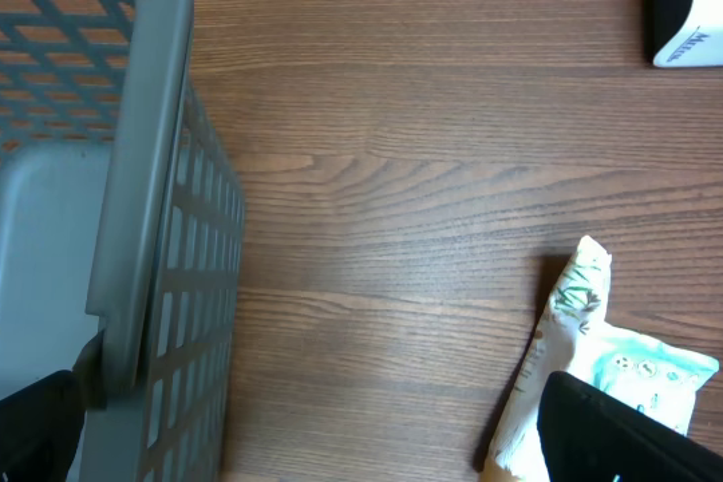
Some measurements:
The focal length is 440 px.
> how far do the fingers have to go forward to get to the green packet at (x=651, y=374)
approx. 0.172 m
> Determine whether the green packet at (x=651, y=374) is positioned to the right of the gripper in the frame. Yes or no?
yes
